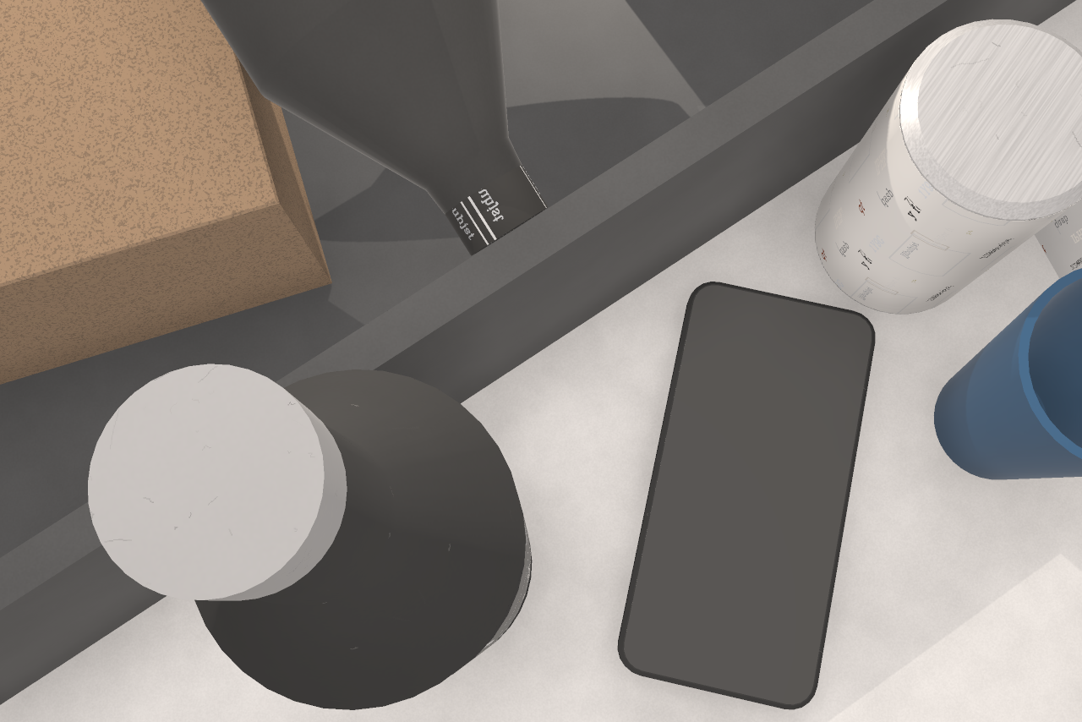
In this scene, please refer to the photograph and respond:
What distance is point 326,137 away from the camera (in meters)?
0.47

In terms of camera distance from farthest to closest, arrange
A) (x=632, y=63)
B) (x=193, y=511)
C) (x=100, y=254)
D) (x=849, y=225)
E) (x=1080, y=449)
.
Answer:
(x=632, y=63) → (x=849, y=225) → (x=100, y=254) → (x=1080, y=449) → (x=193, y=511)

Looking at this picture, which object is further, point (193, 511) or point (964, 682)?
point (964, 682)

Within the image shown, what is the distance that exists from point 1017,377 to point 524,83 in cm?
23.4

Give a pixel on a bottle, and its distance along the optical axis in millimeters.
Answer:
(318, 522), 146 millimeters

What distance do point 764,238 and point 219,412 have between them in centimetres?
35.0

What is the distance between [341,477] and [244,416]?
1.8 cm

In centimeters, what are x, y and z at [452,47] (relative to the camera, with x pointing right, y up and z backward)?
(-2.6, 9.4, -34.2)

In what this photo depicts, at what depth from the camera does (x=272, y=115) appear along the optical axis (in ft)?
1.41

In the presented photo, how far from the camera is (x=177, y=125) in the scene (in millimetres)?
373

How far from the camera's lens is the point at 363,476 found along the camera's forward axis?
182mm

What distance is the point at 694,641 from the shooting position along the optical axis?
0.42 metres

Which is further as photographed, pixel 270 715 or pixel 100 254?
pixel 270 715

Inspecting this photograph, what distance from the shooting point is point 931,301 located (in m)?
0.44

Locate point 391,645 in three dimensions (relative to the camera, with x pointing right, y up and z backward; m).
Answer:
(-0.030, -0.056, -0.227)

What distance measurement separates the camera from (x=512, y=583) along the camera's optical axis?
254 mm

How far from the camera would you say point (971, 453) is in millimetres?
419

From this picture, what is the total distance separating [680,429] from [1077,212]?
0.17 m
